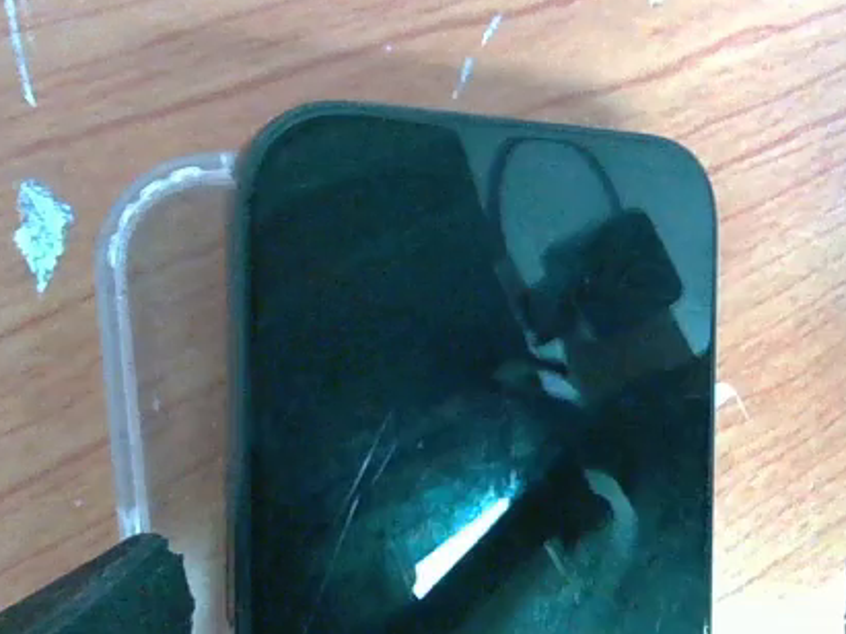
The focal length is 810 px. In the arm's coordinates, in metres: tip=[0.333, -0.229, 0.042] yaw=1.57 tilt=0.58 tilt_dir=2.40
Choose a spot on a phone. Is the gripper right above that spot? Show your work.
Phone: pixel (472, 455)
Spot straight below the gripper: (491, 561)
Error right in the picture ≈ -0.002 m
Error up in the picture ≈ 0.014 m
Picture right, in the arm's axes = (cos(yaw), sin(yaw)) = (cos(1.57), sin(1.57)) = (0.001, 1.000)
Picture up, in the arm's axes = (-sin(yaw), cos(yaw)) = (-1.000, 0.001)
Move = error right × picture right + error up × picture up = -0.002 × (0.001, 1.000) + 0.014 × (-1.000, 0.001) = (-0.014, -0.002) m
Goal = tip + move = (0.333, -0.229) + (-0.014, -0.002) = (0.319, -0.231) m
Distance to move = √((-0.014)² + (-0.002)²) = 0.014 m
Lined up (within 0.02 m)? 0.014 < 0.02, so yes
